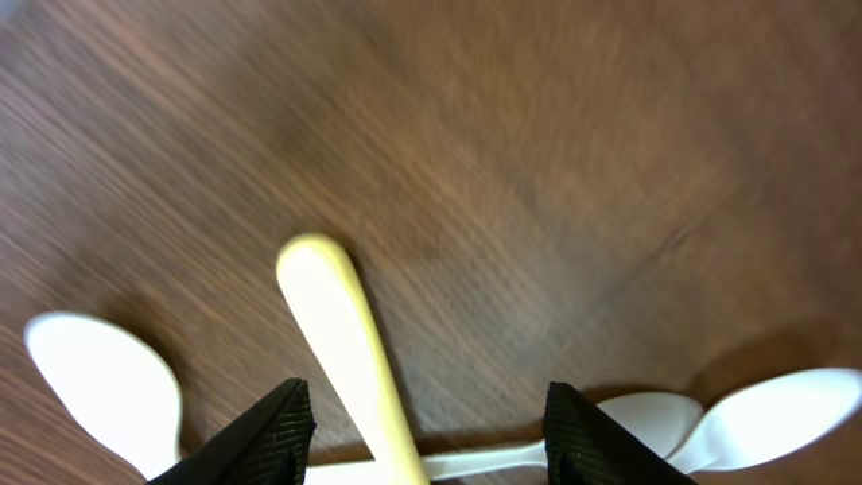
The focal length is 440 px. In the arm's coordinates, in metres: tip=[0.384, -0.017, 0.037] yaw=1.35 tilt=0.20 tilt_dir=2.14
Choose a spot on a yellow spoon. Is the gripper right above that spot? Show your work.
Yellow spoon: pixel (318, 280)
Spot straight below the gripper: (406, 306)
Gap right in the picture ≈ -0.026 m
Gap up in the picture ≈ 0.012 m
Picture right, in the arm's axes = (cos(yaw), sin(yaw)) = (cos(1.35), sin(1.35)) = (0.219, 0.976)
Picture up, in the arm's axes = (-sin(yaw), cos(yaw)) = (-0.976, 0.219)
Move = gap right · picture right + gap up · picture up = -0.026 · (0.219, 0.976) + 0.012 · (-0.976, 0.219) = (-0.017, -0.023) m
Goal = tip + move = (0.384, -0.017) + (-0.017, -0.023) = (0.367, -0.040) m
Length of the move = √((-0.017)² + (-0.023)²) = 0.029 m
Lined up (within 0.02 m)? 0.029 ≥ 0.02, so no
